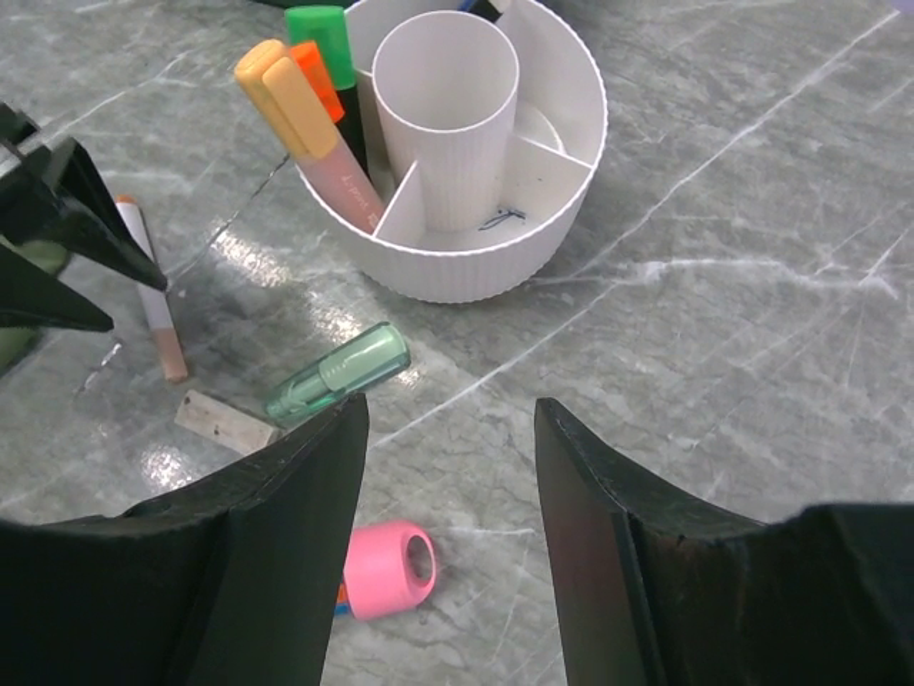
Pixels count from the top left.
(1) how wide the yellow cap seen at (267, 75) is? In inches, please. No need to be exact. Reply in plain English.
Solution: In reality, the yellow cap seen at (267, 75) is 1 inch wide.
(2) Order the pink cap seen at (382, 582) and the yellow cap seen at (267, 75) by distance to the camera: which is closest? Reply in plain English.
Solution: The nearer to the camera, of the pink cap seen at (382, 582) and the yellow cap seen at (267, 75), is the yellow cap.
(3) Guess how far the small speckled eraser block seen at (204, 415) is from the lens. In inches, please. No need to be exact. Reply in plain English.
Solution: The camera sees the small speckled eraser block seen at (204, 415) at a depth of 12 inches.
